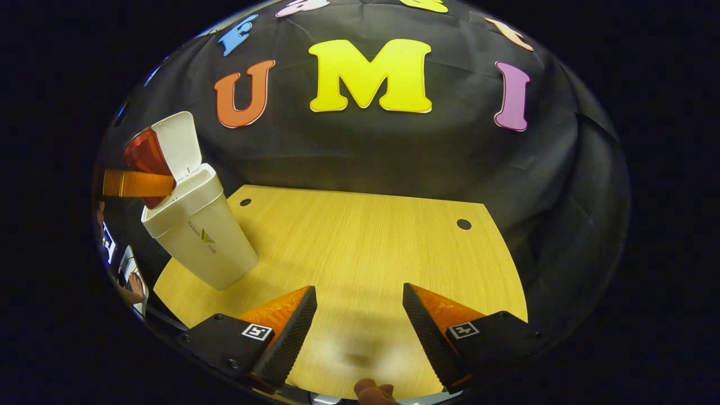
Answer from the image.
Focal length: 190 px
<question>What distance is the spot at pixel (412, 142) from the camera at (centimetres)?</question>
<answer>Depth: 49.4 centimetres.</answer>
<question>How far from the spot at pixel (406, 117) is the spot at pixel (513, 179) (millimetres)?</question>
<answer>Just about 468 millimetres.</answer>
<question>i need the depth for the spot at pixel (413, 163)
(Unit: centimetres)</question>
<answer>Maybe 54.8 centimetres.</answer>
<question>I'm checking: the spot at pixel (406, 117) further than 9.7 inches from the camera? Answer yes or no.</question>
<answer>yes</answer>
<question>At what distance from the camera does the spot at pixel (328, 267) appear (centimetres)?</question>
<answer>Close to 40.8 centimetres.</answer>
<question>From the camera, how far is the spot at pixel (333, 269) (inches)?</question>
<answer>Maybe 15.8 inches.</answer>
